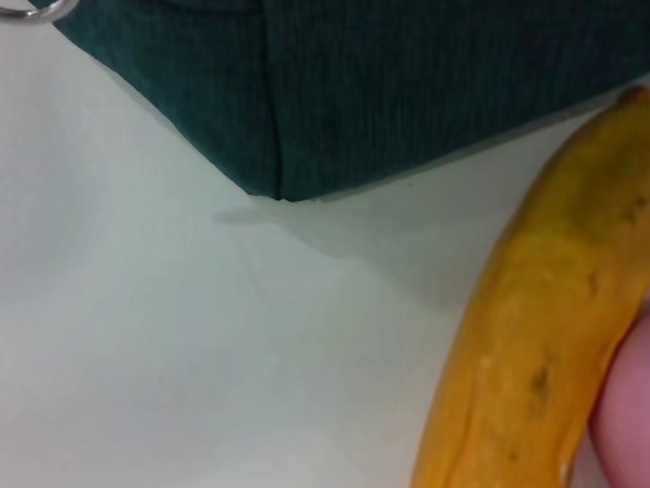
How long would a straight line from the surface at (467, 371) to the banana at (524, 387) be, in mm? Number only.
13
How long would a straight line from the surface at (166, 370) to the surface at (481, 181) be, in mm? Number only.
98
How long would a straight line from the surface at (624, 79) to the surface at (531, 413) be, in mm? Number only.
82
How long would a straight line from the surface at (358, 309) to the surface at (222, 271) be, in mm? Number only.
38
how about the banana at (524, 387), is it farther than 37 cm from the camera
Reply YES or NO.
NO
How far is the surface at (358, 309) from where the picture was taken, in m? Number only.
0.207
